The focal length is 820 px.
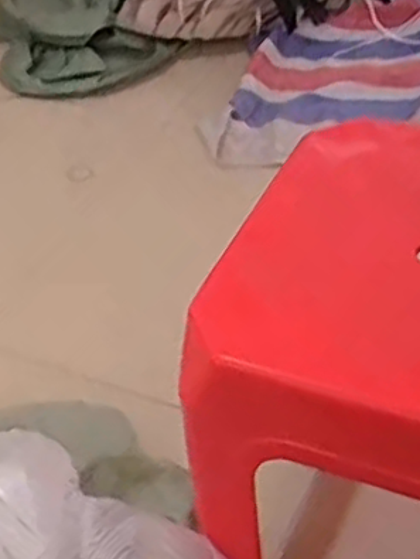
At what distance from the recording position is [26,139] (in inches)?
63.67

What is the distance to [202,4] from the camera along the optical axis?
5.981 feet

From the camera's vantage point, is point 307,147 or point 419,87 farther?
point 419,87

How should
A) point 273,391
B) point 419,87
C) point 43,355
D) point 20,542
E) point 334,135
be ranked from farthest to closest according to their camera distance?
point 419,87, point 43,355, point 334,135, point 20,542, point 273,391

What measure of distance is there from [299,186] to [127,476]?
428 mm

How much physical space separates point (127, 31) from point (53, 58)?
186 millimetres

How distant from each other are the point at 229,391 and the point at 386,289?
0.137 meters

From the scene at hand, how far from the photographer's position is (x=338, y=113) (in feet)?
5.108

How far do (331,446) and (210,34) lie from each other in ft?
4.890

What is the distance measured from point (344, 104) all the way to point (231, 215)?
0.429 m

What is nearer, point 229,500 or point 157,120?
point 229,500

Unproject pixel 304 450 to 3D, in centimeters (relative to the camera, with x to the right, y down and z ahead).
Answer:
(6.5, 11.7, 54.9)

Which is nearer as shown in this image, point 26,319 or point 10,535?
point 10,535

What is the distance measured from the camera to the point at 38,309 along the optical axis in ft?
4.298

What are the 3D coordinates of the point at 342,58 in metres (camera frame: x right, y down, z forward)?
(0.277, -0.450, 1.728)

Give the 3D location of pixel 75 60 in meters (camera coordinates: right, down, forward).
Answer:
(-0.292, -0.479, 1.920)

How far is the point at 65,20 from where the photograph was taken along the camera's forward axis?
1.904 m

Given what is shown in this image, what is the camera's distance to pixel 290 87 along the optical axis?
5.618ft

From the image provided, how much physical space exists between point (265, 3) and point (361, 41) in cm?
22.3

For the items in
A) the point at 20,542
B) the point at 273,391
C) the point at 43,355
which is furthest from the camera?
the point at 43,355

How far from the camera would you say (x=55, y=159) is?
1585 mm

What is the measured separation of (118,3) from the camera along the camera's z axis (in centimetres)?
189.8

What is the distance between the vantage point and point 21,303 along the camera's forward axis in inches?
52.53
